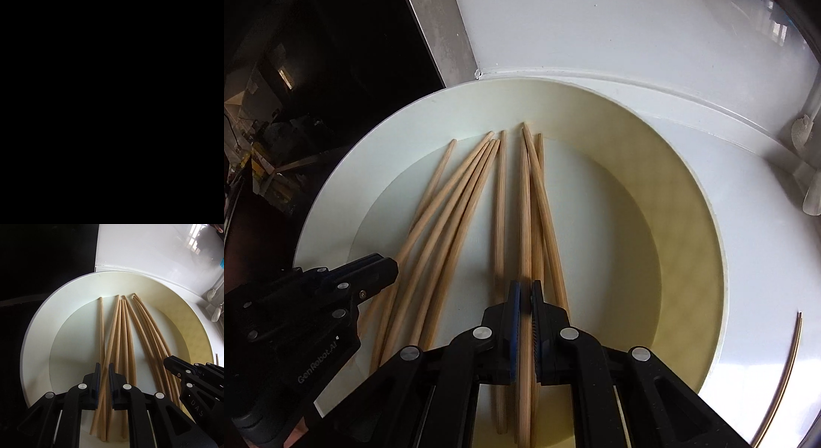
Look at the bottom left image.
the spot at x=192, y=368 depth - 0.105m
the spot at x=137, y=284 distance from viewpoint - 0.184m
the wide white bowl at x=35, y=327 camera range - 0.097m
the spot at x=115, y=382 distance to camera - 0.087m
